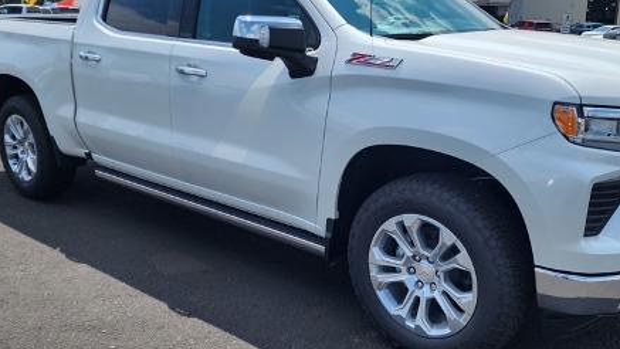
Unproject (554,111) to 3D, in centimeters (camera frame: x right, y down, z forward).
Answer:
(92, -24, 254)

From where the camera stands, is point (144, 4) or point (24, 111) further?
point (24, 111)

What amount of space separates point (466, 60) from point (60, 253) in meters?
3.02

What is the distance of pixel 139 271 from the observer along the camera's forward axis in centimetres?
425

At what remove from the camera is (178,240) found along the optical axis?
4770 millimetres

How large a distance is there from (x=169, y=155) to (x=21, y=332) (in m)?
1.25

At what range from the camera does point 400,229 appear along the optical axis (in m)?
3.08

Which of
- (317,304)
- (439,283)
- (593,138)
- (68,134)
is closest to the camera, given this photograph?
(593,138)

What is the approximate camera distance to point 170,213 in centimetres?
537

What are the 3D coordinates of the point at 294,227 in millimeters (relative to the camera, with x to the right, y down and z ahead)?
(-79, 277, 3588)

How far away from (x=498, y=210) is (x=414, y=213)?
365 millimetres

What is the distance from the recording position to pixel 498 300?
9.05ft

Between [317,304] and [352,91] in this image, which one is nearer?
[352,91]

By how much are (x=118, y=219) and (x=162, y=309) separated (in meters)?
1.67

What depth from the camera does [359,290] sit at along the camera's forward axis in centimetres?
330

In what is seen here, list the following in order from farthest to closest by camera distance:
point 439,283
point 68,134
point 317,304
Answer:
point 68,134 → point 317,304 → point 439,283

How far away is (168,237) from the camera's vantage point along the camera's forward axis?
15.8ft

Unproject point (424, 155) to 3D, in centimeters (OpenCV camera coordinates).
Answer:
(53, -9, 310)

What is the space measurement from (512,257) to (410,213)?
0.48m

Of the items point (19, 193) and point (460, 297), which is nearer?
point (460, 297)

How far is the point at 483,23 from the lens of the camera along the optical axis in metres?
3.99

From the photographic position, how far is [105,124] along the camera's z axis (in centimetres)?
458

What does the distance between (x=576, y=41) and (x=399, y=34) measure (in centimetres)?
87
